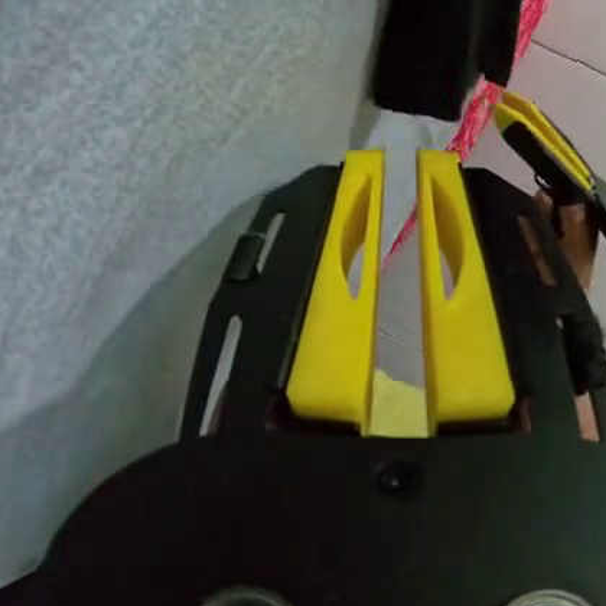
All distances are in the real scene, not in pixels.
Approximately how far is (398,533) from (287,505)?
0.015 metres

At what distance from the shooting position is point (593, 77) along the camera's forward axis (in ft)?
1.686

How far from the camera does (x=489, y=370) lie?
0.069 m

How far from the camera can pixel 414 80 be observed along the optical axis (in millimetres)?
151

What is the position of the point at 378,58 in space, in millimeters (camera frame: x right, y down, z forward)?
(31, -106, 155)

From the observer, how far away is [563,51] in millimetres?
527

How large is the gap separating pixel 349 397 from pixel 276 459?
1.8cm

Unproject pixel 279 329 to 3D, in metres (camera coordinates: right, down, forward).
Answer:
(-0.005, 0.005, 0.081)

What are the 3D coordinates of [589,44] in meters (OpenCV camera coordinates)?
(0.509, -0.438, 0.501)

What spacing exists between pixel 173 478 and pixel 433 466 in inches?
1.47

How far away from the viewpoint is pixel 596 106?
0.525 metres

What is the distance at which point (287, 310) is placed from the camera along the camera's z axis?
0.274 ft

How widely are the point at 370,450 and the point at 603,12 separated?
855 mm

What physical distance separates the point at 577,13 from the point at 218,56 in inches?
31.21

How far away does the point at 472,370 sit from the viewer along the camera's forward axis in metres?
0.070

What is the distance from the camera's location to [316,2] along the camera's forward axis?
10.4 cm

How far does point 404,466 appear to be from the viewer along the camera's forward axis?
57 millimetres

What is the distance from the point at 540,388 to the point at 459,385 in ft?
0.047
